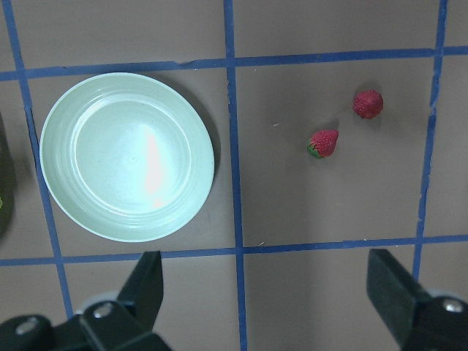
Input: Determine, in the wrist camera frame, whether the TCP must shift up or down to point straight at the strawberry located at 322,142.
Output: up
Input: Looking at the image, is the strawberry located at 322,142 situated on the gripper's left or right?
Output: right
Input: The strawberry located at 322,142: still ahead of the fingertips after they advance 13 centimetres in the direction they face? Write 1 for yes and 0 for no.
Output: 1
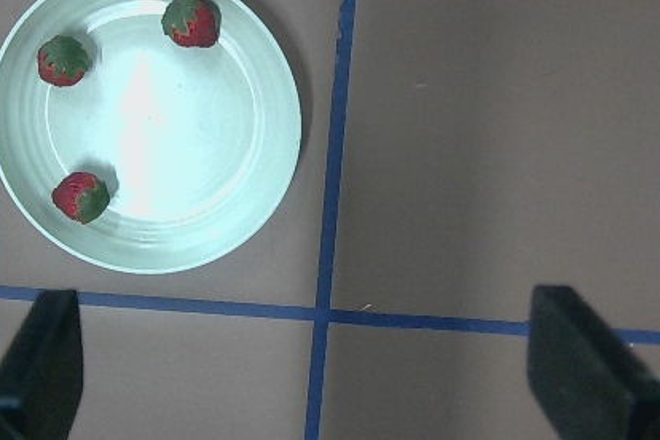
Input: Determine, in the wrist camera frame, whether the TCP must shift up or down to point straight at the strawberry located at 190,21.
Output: up
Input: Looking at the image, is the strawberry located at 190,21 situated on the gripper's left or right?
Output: left
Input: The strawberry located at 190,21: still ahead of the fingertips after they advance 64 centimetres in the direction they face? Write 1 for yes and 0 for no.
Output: 0
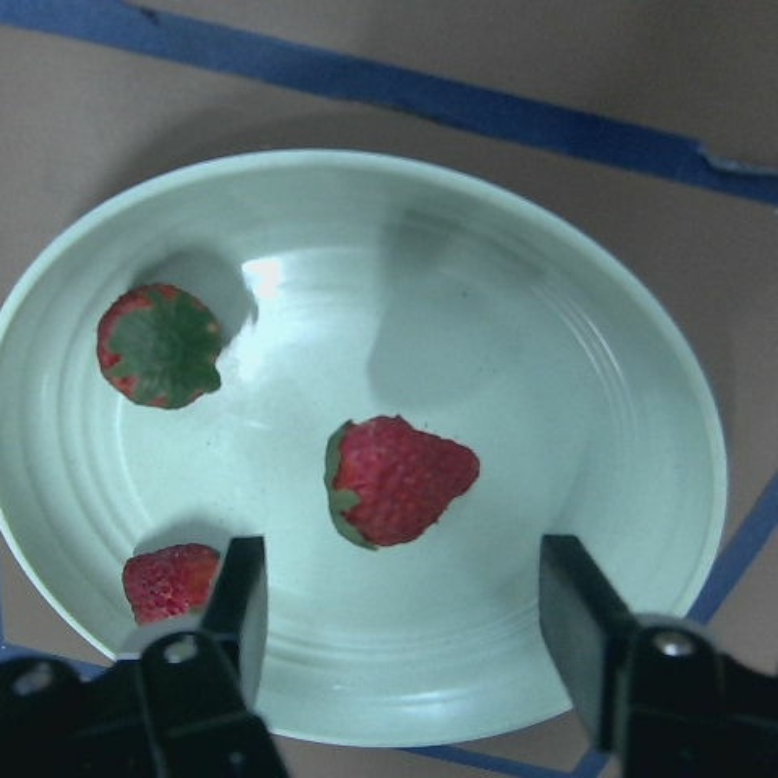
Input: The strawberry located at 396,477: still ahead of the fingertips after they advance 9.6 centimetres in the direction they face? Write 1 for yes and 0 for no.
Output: 0
